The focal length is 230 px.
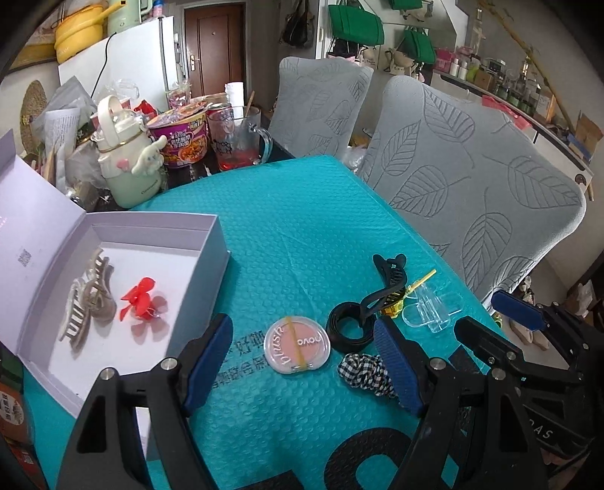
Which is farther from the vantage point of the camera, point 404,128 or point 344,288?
point 404,128

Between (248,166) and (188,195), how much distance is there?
115 millimetres

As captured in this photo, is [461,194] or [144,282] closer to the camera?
[144,282]

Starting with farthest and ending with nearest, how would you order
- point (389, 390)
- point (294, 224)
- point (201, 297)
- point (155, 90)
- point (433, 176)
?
1. point (155, 90)
2. point (433, 176)
3. point (294, 224)
4. point (201, 297)
5. point (389, 390)

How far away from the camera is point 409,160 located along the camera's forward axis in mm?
383

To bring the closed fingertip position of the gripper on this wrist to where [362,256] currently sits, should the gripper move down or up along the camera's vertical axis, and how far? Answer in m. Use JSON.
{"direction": "up", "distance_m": 0.033}

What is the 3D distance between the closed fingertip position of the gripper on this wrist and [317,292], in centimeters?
9.9

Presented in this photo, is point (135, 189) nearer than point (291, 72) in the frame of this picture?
Yes

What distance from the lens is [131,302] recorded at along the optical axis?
17.3cm

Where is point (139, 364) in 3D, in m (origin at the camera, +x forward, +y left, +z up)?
(0.162, 0.153, -0.104)

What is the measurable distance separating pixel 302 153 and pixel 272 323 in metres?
0.622

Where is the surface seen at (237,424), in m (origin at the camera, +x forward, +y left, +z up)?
(0.144, 0.051, -0.136)

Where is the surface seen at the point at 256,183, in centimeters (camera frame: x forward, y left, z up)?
(32.4, 6.5, 10.5)

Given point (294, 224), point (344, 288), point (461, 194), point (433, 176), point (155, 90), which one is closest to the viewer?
point (344, 288)

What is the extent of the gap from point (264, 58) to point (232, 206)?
3238 millimetres

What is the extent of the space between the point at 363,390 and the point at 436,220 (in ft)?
1.078

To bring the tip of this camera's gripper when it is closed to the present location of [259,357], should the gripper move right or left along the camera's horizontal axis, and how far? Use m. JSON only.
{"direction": "left", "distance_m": 0.035}

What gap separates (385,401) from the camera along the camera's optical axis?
0.523ft

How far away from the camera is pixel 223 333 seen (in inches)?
3.99

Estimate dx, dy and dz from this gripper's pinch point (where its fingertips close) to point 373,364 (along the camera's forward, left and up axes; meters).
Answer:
(0.030, -0.057, -0.051)

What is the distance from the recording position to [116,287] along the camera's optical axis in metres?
0.210

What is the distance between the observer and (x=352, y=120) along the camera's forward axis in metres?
0.551

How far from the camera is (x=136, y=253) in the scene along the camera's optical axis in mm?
243

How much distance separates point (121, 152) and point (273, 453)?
0.402 m

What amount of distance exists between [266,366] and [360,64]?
204.6 centimetres

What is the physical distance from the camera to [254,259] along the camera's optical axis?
25.1cm

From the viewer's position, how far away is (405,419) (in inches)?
5.79
